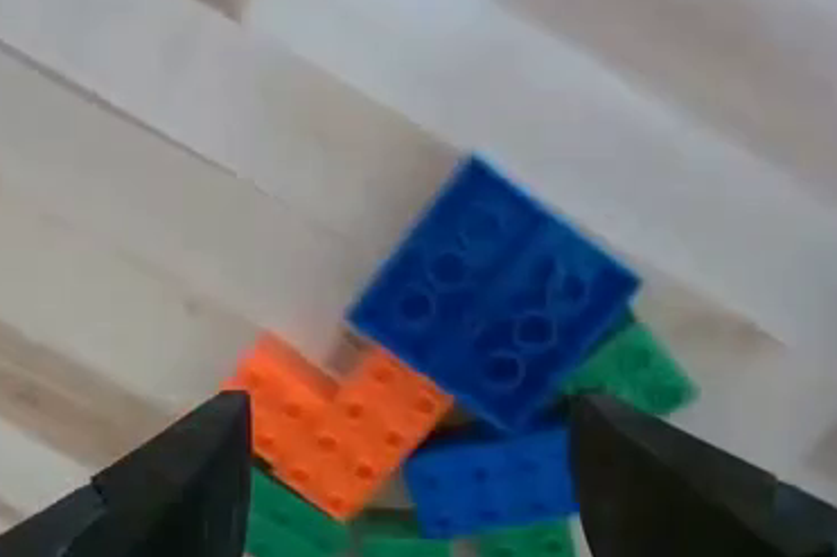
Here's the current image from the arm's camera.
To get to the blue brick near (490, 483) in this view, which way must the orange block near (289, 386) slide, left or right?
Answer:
right
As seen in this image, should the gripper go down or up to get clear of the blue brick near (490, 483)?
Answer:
up
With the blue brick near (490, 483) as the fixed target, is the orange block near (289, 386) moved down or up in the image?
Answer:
down
